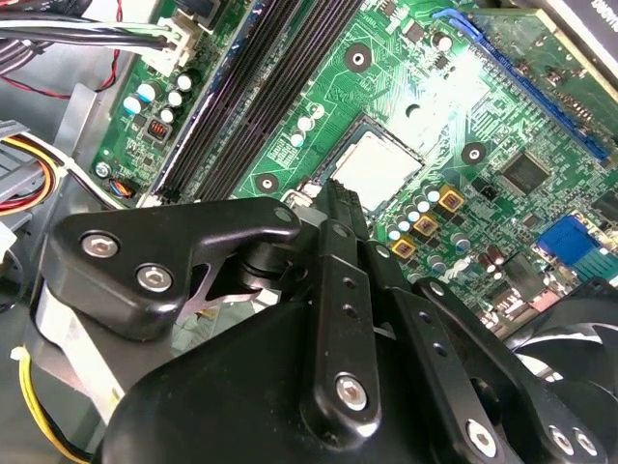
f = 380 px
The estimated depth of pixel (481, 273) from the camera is 0.230 meters.
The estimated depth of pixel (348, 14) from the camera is 0.156 meters.
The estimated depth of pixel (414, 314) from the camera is 0.094 meters.
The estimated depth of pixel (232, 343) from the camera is 0.069 meters.
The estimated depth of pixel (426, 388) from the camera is 0.075 meters.
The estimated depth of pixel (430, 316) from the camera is 0.096 meters.
